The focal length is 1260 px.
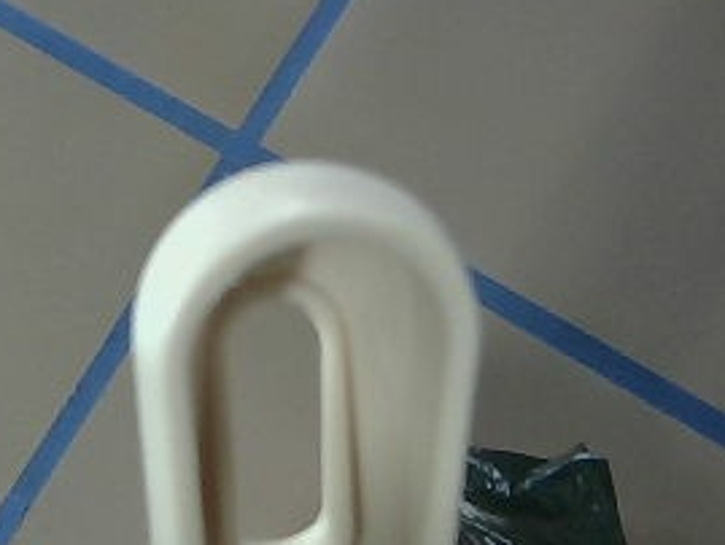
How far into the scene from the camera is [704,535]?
1.352ft

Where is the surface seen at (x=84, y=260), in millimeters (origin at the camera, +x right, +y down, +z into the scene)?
(-101, -5, 454)

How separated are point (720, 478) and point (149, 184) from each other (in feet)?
0.72

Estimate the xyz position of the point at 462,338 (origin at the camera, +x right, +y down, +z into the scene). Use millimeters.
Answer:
(9, 6, 118)

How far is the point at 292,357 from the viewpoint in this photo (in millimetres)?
437

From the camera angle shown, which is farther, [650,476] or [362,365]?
[650,476]

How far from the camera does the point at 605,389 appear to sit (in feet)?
1.39

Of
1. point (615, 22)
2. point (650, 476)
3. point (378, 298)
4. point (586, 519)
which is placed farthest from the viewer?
point (615, 22)

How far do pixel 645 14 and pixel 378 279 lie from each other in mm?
355

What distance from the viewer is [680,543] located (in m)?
0.41

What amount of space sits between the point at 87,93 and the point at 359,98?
10.2 centimetres

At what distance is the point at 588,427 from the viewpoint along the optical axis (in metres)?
0.42

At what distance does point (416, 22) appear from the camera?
0.46 meters

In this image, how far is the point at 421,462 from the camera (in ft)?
0.41

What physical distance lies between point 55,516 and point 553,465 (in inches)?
7.90

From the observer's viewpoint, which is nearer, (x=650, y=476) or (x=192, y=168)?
(x=650, y=476)

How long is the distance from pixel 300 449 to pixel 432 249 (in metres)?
0.32

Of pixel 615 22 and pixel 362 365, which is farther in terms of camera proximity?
pixel 615 22

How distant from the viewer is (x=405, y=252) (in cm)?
11.3

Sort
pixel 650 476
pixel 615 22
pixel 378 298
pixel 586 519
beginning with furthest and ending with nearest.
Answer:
pixel 615 22, pixel 650 476, pixel 586 519, pixel 378 298

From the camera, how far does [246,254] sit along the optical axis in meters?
0.11

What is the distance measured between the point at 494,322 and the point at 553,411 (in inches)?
1.39

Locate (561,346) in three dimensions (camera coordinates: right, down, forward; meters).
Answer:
(0.065, 0.025, 0.429)
